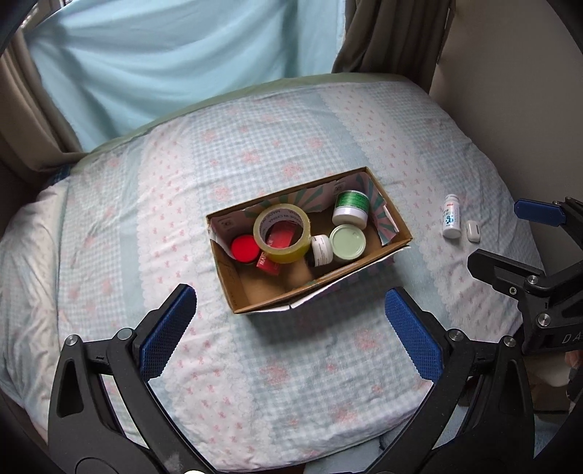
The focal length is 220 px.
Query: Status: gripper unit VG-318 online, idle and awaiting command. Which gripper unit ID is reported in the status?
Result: VG-318
Query: Say how far the point located at (267, 265) is from point (369, 55). [centimeters] Just the number.
Result: 86.8
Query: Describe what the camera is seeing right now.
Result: Looking down at a bed or similar surface covered in pale checked, floral-patterned fabric, with an open brown box in the middle holding several containers and red items. Two small white items sit off to the right, and dark curtains frame a light blue area at the top. Black gripper parts with blue pads show along the bottom and right edges.
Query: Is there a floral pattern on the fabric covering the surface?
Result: Yes, it has small pinkish floral prints.
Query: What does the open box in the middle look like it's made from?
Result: It looks like brown cardboard.
